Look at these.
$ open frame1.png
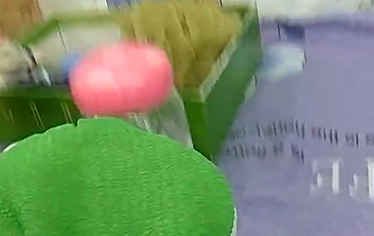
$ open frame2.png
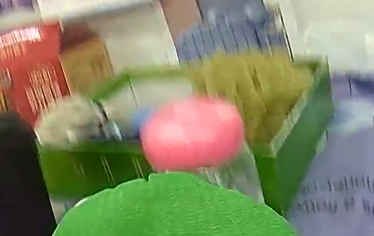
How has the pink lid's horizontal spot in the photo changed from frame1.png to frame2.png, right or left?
Right
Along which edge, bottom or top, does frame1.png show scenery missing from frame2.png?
Bottom
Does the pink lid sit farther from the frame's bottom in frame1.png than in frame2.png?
Yes
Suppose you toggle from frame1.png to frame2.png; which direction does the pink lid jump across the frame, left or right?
Right
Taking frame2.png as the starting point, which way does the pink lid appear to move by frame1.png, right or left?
Left
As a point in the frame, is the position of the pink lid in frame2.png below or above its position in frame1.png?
Below
